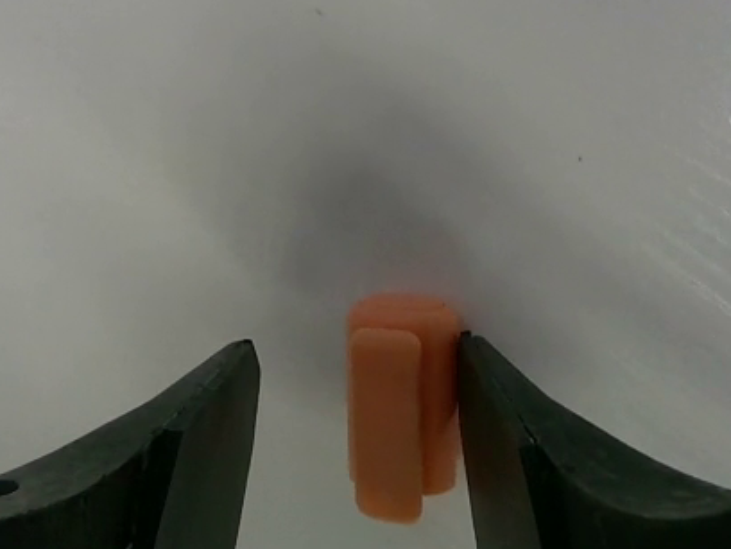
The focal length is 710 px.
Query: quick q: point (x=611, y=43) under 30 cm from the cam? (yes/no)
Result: yes
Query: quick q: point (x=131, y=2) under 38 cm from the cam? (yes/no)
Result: yes
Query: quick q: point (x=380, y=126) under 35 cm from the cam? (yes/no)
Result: yes
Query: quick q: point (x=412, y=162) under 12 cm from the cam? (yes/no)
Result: no
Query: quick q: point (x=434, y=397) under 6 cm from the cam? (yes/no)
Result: no
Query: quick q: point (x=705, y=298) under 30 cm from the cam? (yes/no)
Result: yes
